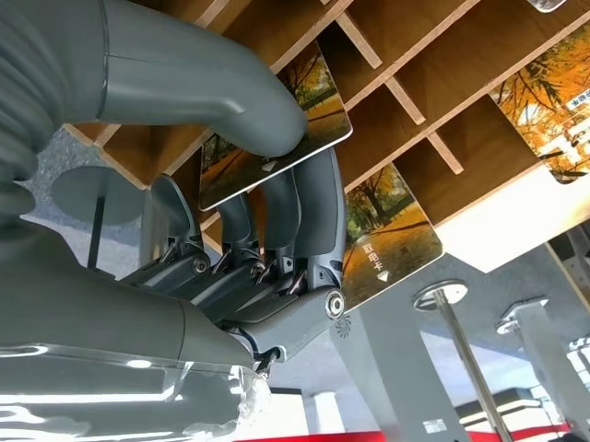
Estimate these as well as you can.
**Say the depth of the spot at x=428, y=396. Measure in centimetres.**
approximately 108.3 centimetres

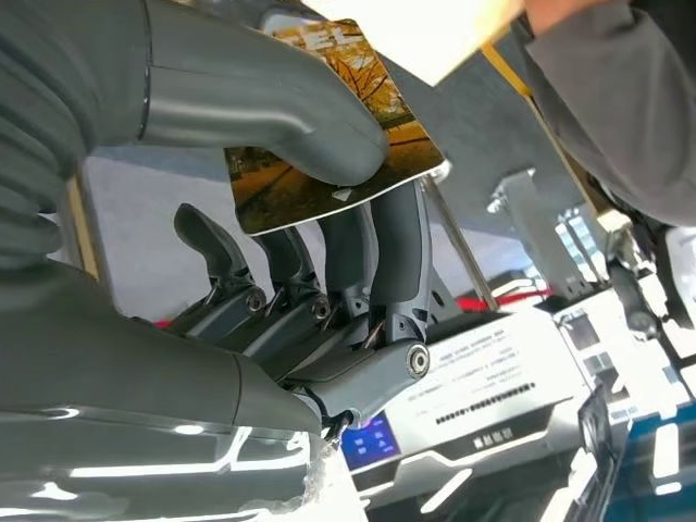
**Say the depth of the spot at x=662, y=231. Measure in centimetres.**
approximately 169.0 centimetres

